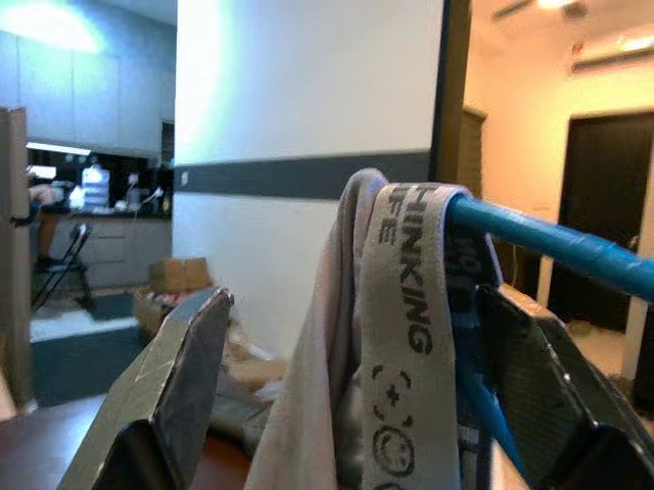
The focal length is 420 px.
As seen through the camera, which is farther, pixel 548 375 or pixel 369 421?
pixel 369 421

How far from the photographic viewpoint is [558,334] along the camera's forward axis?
0.08 metres

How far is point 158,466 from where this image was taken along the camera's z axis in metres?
0.07

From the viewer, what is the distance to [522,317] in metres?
0.08

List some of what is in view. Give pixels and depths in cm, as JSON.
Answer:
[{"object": "printed waistband", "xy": [404, 326], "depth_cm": 10.1}, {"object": "blue bar", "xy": [552, 255], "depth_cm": 8.8}]

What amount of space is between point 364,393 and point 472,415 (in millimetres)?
28

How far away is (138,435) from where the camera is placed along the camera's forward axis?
6.5 centimetres

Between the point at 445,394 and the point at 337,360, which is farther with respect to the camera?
the point at 337,360

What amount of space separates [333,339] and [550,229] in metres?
0.07

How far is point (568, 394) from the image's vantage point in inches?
2.69

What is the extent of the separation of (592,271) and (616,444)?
33 millimetres

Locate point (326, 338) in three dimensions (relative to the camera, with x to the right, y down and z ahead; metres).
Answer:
(-0.001, 0.031, 0.128)

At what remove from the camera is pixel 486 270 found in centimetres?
10.0

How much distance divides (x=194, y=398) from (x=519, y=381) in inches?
2.52

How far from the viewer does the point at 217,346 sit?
0.310ft

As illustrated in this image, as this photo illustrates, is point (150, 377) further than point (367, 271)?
No

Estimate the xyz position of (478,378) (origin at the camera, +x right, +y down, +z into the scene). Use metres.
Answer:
(0.037, 0.034, 0.101)

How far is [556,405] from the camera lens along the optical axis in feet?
0.23
